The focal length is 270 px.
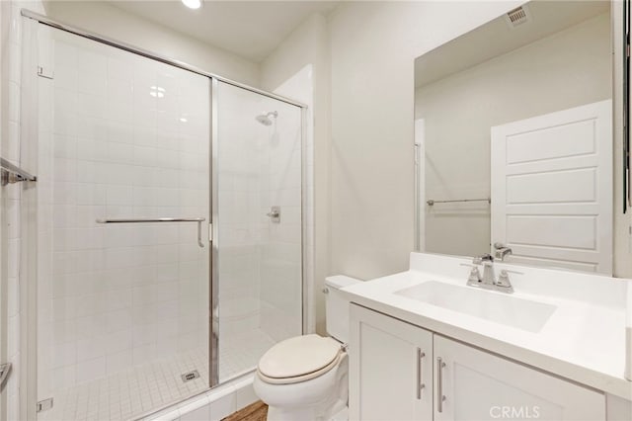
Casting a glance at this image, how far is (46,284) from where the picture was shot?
1.58 meters

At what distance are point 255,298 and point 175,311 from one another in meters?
0.61

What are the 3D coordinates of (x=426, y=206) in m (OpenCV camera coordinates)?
(0.58, -0.02, 1.39)

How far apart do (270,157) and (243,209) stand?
0.48 metres

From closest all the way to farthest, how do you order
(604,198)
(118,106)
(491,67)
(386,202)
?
1. (604,198)
2. (491,67)
3. (386,202)
4. (118,106)

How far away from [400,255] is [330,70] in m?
1.42

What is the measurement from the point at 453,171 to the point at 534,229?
0.42 m

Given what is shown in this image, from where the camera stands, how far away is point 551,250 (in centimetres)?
100

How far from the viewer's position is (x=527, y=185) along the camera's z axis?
1.05 meters

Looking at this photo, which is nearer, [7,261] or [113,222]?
[7,261]

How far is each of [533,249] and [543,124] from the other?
0.48m

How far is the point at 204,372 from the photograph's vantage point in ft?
5.66

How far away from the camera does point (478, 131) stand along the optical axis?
1.21 metres

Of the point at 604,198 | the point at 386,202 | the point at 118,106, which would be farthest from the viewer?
the point at 118,106

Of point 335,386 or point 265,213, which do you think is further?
point 265,213

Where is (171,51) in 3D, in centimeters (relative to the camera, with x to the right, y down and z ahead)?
(-115, -126, 210)

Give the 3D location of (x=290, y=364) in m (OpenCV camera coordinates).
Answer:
(-0.11, 0.69, 1.20)

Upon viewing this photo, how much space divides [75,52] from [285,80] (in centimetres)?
137

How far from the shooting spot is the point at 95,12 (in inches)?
70.1

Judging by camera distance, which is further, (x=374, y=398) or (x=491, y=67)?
(x=491, y=67)

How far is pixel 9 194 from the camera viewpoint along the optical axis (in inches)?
39.4

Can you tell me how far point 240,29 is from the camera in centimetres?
210

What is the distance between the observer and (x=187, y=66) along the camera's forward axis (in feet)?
5.00
